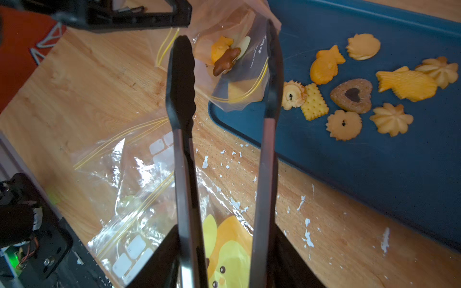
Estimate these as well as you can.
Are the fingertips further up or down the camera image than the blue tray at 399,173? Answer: down
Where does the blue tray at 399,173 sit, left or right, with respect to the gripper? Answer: right
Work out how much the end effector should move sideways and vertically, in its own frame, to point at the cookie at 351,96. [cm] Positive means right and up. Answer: (+17.8, +3.7)
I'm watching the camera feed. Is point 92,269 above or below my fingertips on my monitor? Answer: below
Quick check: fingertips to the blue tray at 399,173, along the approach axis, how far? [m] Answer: 0.110
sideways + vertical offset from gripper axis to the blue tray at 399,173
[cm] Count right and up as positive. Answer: (+22.6, -4.2)
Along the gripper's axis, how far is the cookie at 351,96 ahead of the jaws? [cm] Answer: 17.1
